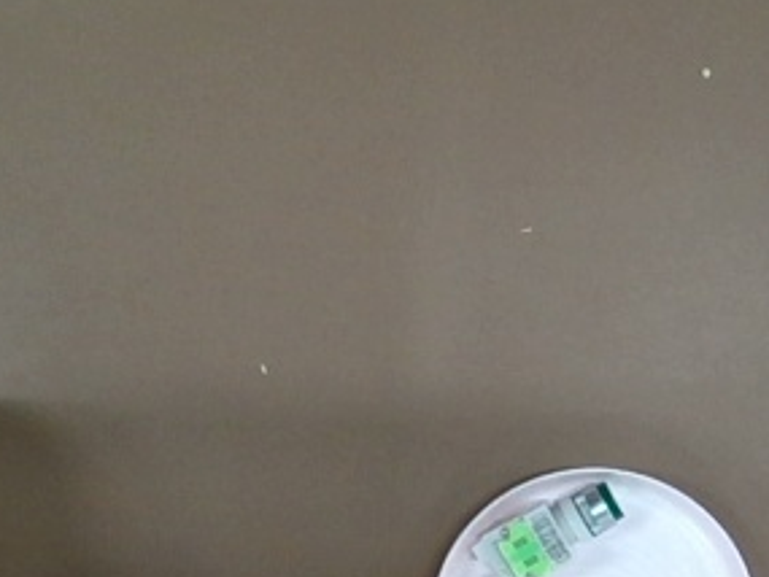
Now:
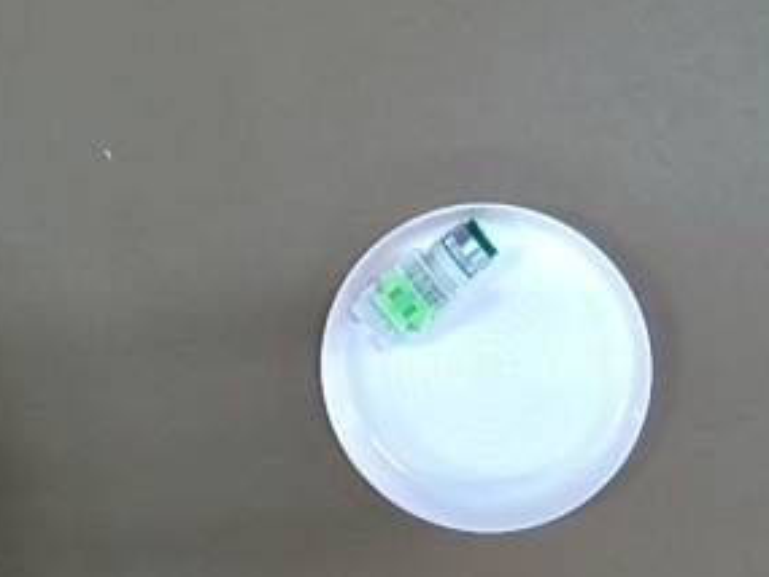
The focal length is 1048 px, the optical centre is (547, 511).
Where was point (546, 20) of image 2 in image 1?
[701, 311]
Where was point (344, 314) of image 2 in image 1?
[464, 552]
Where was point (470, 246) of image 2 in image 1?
[599, 508]
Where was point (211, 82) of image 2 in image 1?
[376, 319]
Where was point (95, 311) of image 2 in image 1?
[220, 511]
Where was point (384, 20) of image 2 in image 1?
[549, 289]
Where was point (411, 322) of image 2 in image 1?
[531, 571]
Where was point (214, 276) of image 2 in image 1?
[343, 496]
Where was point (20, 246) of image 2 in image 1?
[161, 441]
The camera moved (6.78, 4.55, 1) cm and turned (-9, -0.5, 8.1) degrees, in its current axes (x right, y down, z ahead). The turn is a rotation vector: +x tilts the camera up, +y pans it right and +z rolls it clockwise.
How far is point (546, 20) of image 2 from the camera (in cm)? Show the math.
Match in image 1: (701, 311)
Lens distortion: small
With the camera's turn undone = (701, 311) rotated by (9, 0.5, -8.1) degrees = (674, 112)
Parallax in x = 674 − 546 = 128 px
Pixels from centre = 674 − 547 = 127 px
Depth = (focal length × move right − pixels from centre × move ahead) ÷ parallax = (1048 × 6.78 − 127 × 1) ÷ 128 = (7105.44 − 127) ÷ 128 = 6978.44 ÷ 128 = 54.5 cm
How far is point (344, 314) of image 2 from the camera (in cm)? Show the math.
Match in image 1: (464, 552)
Lens distortion: small
With the camera's turn undone = (464, 552) rotated by (9, 0.5, -8.1) degrees = (468, 398)
Parallax in x = 468 − 344 = 124 px
Pixels from centre = 468 − 547 = -79 px
Depth = (focal length × move right − pixels from centre × move ahead) ÷ parallax = (1048 × 6.78 − (-79) × 1) ÷ 124 = (7105.44 − (-79)) ÷ 124 = 7184.44 ÷ 124 = 57.9 cm
